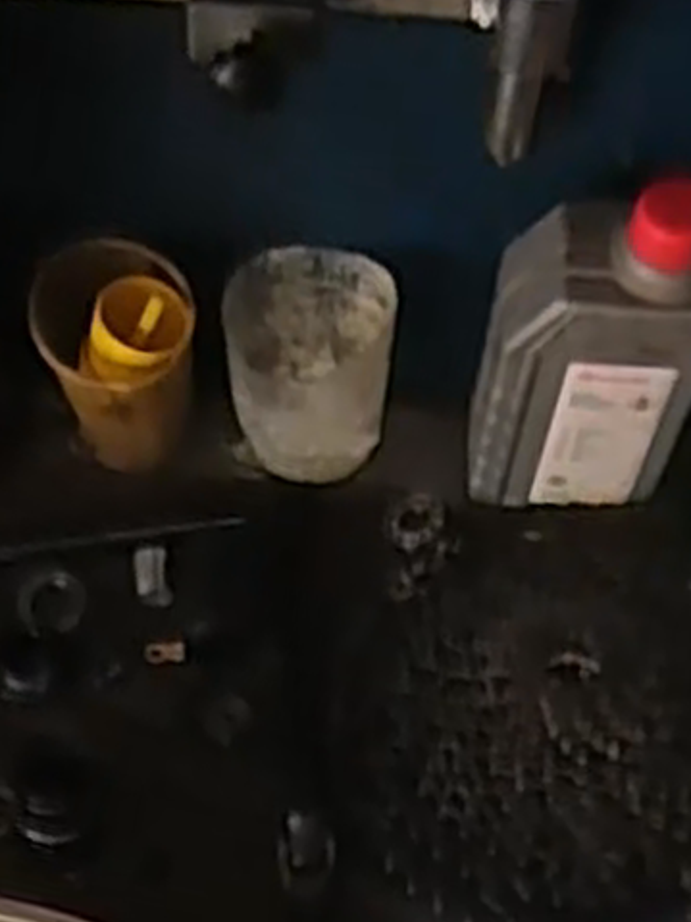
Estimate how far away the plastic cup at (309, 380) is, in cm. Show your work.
Opposite edges: (309, 246), (309, 484)
Real span ≈ 10.5 cm
Span in pixels = 484 − 246 = 238 px
Focal length ≈ 1530 px
Depth = focal length × real span / span in pixels = 1530 × 10.5 / 238 = 67.5 cm
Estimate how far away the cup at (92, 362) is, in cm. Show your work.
Opposite edges: (114, 237), (115, 471)
Real span ≈ 10.3 cm
Span in pixels = √((115 − 114)² + (471 − 237)²) = 234 px
Depth = focal length × real span / span in pixels = 1530 × 10.3 / 234 = 67.3 cm
